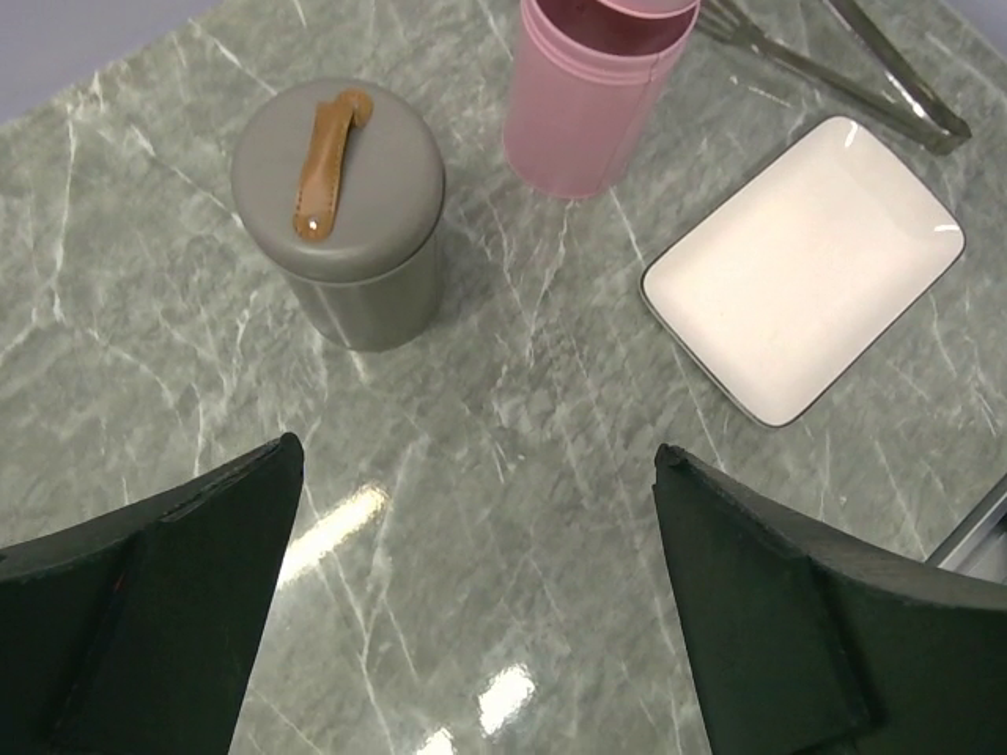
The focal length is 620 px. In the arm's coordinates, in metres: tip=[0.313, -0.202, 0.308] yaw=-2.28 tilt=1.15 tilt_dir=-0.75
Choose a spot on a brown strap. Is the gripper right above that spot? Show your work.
Brown strap: pixel (351, 109)
Spot straight below the gripper: (454, 516)
Error right in the image ≈ -0.060 m
Error up in the image ≈ 0.184 m
Image right, in the arm's axes = (cos(yaw), sin(yaw)) = (cos(-2.28), sin(-2.28)) = (-0.651, -0.759)
Image up, in the arm's axes = (-sin(yaw), cos(yaw)) = (0.759, -0.651)
Move = error right × image right + error up × image up = -0.060 × (-0.651, -0.759) + 0.184 × (0.759, -0.651) = (0.179, -0.074) m
Target = tip + move = (0.313, -0.202) + (0.179, -0.074) = (0.492, -0.276) m
Distance to move = √(0.179² + (-0.074)²) = 0.194 m
Lined up (within 0.02 m)? 0.194 ≥ 0.02, so no
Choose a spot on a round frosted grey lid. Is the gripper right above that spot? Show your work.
Round frosted grey lid: pixel (394, 165)
Spot straight below the gripper: (454, 516)
Error right in the image ≈ -0.039 m
Error up in the image ≈ 0.163 m
Image right, in the arm's axes = (cos(yaw), sin(yaw)) = (cos(-2.28), sin(-2.28)) = (-0.651, -0.759)
Image up, in the arm's axes = (-sin(yaw), cos(yaw)) = (0.759, -0.651)
Move = error right × image right + error up × image up = -0.039 × (-0.651, -0.759) + 0.163 × (0.759, -0.651) = (0.149, -0.077) m
Target = tip + move = (0.313, -0.202) + (0.149, -0.077) = (0.462, -0.279) m
Distance to move = √(0.149² + (-0.077)²) = 0.168 m
Lined up (within 0.02 m)? 0.168 ≥ 0.02, so no
